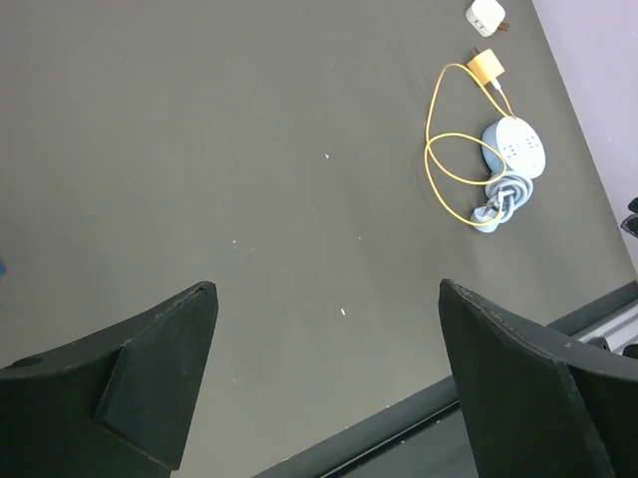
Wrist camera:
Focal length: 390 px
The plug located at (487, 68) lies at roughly 59.4 cm from the camera.
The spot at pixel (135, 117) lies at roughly 39.5 cm from the camera.
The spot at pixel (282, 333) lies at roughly 40.9 cm from the camera.
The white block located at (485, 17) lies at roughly 63.2 cm from the camera.
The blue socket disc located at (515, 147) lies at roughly 56.1 cm from the camera.
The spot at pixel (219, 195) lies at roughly 41.2 cm from the camera.
